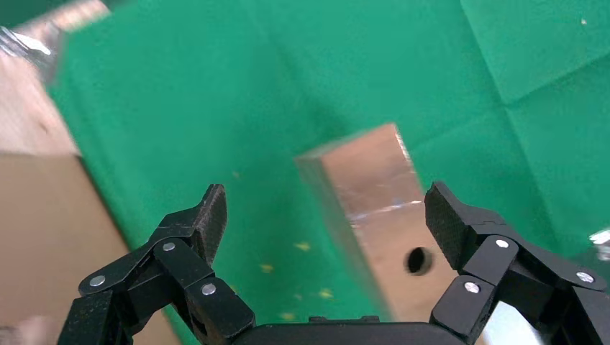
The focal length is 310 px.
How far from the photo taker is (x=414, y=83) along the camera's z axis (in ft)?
1.404

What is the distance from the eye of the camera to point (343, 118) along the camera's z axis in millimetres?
419

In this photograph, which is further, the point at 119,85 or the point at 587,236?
the point at 587,236

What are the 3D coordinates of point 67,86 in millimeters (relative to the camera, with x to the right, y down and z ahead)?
(-270, -102, 352)

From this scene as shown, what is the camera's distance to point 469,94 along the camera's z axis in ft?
1.459

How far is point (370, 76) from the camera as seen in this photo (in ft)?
1.365

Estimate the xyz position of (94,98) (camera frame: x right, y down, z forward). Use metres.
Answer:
(-0.244, -0.091, 0.359)

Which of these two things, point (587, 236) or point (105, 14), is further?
point (587, 236)

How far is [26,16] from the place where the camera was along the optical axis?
33.5 cm

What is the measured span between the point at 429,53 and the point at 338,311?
1.273ft

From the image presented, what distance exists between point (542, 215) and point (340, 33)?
1.389ft

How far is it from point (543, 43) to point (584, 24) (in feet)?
0.237

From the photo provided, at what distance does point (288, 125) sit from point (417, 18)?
0.225m

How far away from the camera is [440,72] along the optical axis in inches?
17.02

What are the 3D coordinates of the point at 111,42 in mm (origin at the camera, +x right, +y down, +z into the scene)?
(-222, -153, 353)

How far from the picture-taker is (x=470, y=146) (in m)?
0.456

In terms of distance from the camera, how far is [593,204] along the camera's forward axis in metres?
0.509

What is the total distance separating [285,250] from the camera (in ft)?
1.411

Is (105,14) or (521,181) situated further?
(521,181)

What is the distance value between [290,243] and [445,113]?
0.284m

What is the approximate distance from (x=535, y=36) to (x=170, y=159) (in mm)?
538
